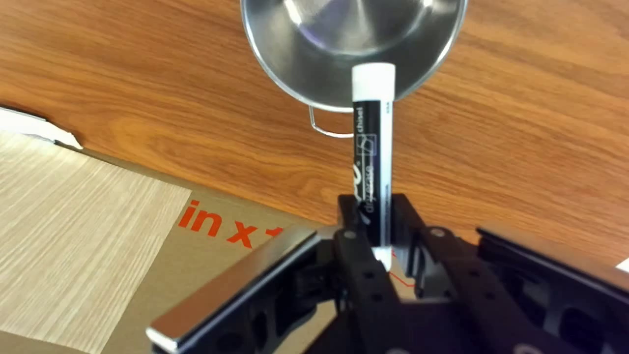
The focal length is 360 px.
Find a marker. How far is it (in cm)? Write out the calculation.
Location: (372, 74)
Edge pixels: (353, 166), (391, 166)
Apparent size = 391 - 353 = 38 px
True size ~ 1.7 cm
Distance = focal length * true size / apparent size = 360 * 1.7 / 38 = 16.1 cm
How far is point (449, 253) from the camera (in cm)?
11.1
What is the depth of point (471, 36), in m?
0.22
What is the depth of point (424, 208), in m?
0.31
